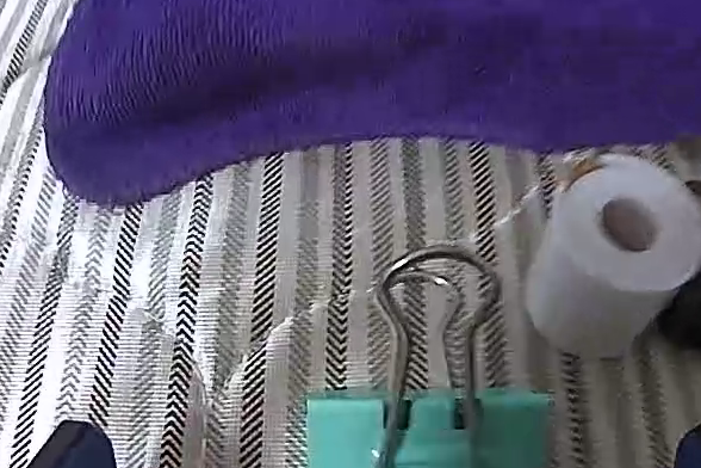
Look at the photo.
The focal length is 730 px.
Input: If the camera wanted to lean toward the tape roll, which way would it lean, left or right?
Options: left | right
Output: right
Input: Turn this photo 90° to the right: does the tape roll end up below or above the clip?
Options: below | above
Output: below
